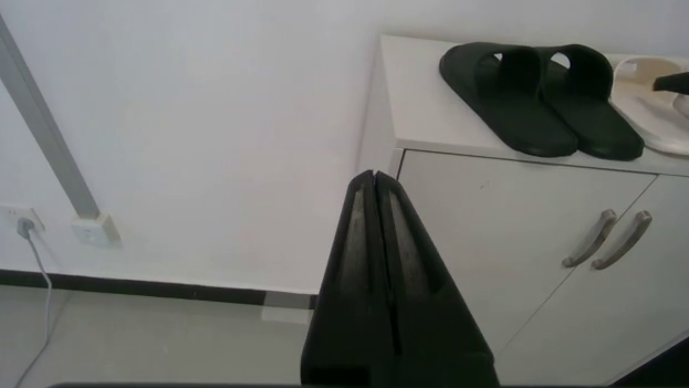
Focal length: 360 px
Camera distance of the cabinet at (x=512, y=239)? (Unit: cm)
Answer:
The camera is 42.9 centimeters from the cabinet at (x=512, y=239).
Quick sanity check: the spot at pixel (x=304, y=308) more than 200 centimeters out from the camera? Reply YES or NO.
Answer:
NO.
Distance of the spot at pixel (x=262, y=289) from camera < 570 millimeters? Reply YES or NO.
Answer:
NO.
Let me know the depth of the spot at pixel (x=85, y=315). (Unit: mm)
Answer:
The camera is 959 millimeters from the spot at pixel (x=85, y=315).
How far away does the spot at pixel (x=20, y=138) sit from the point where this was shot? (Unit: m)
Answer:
Somewhere near 0.686 meters.
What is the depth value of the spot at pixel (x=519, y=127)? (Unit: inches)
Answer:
About 13.8 inches.
